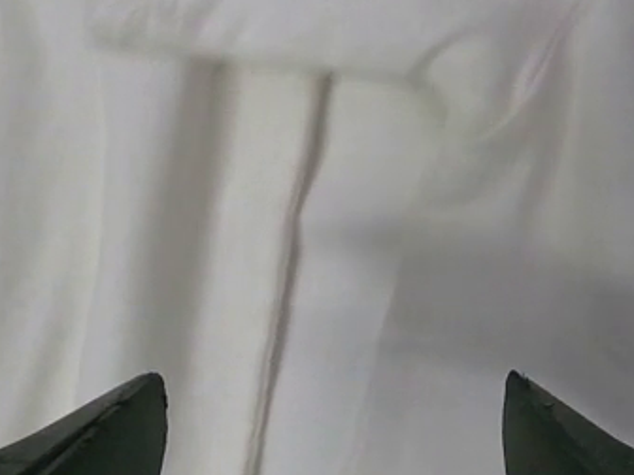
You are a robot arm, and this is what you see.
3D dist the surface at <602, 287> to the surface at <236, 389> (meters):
0.106
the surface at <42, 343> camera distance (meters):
0.233
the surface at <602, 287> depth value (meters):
0.178
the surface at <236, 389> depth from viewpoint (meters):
0.217
